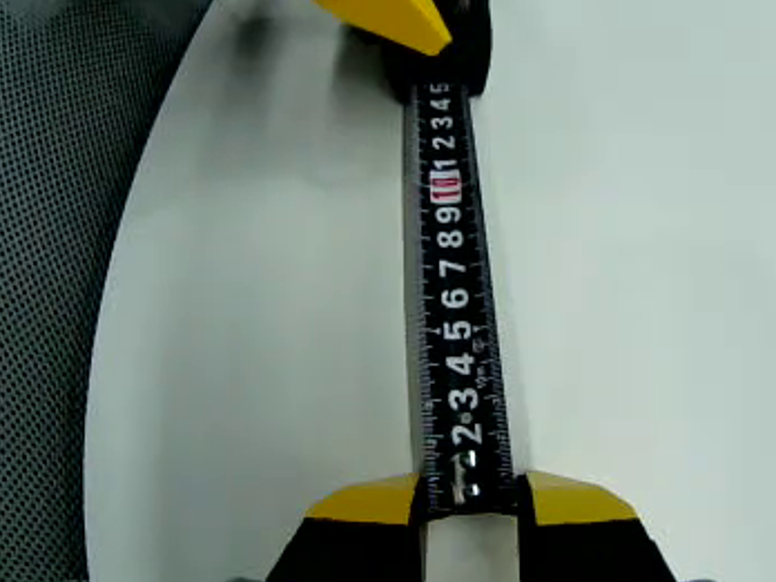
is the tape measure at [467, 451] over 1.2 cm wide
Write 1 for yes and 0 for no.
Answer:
1
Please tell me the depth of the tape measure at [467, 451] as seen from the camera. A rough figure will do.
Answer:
11 cm
